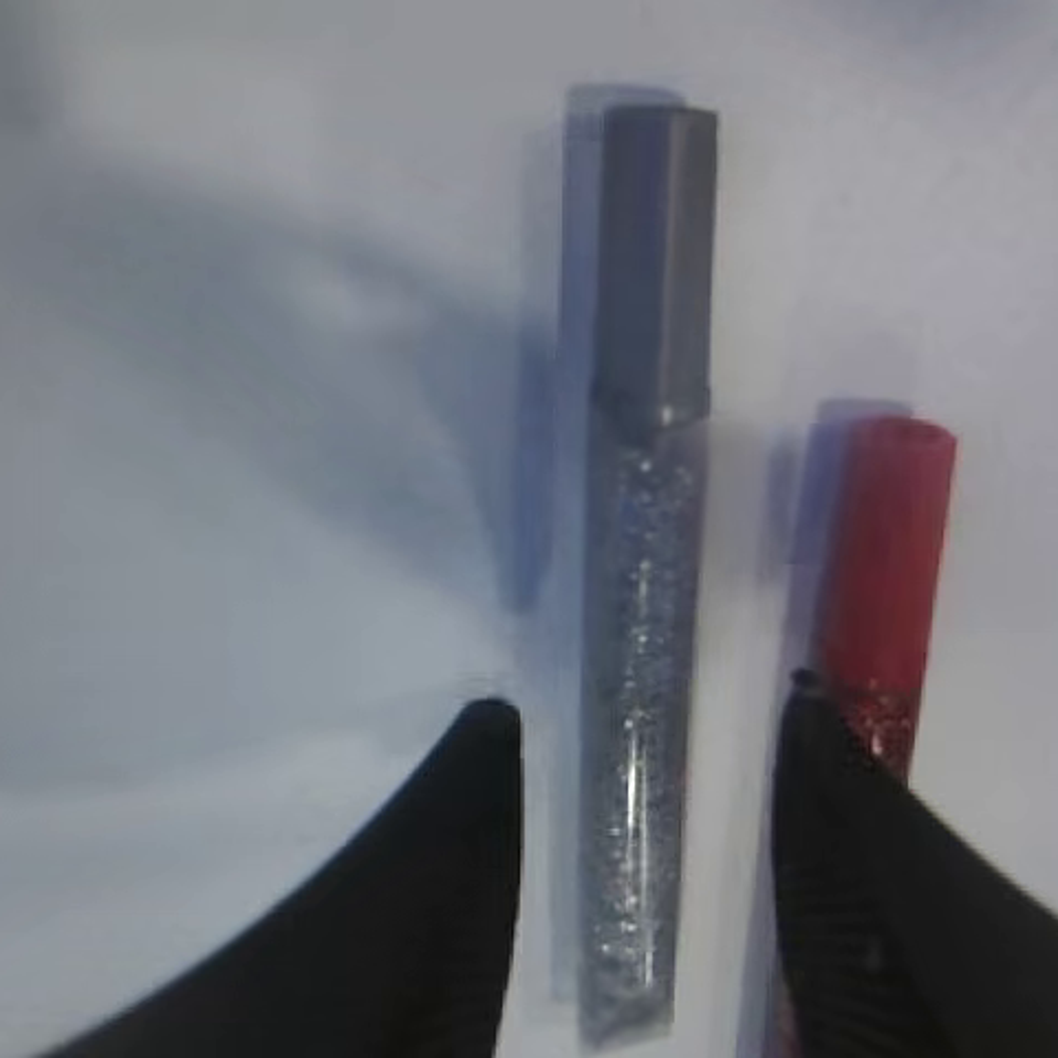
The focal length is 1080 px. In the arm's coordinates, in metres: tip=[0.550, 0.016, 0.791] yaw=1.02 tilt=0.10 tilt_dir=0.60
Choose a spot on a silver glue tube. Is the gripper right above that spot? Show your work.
Silver glue tube: pixel (651, 391)
Spot straight below the gripper: (634, 684)
Offset right in the image ≈ 0.002 m
Offset up in the image ≈ 0.039 m
Image right, in the arm's axes = (cos(yaw), sin(yaw)) = (cos(1.02), sin(1.02)) = (0.523, 0.852)
Image up, in the arm's axes = (-sin(yaw), cos(yaw)) = (-0.852, 0.523)
Move = offset right · image right + offset up · image up = 0.002 · (0.523, 0.852) + 0.039 · (-0.852, 0.523) = (-0.032, 0.022) m
Goal = tip + move = (0.550, 0.016) + (-0.032, 0.022) = (0.518, 0.038) m
Length of the move = √((-0.032)² + 0.022²) = 0.039 m
Lined up (within 0.02 m)? 0.039 ≥ 0.02, so no
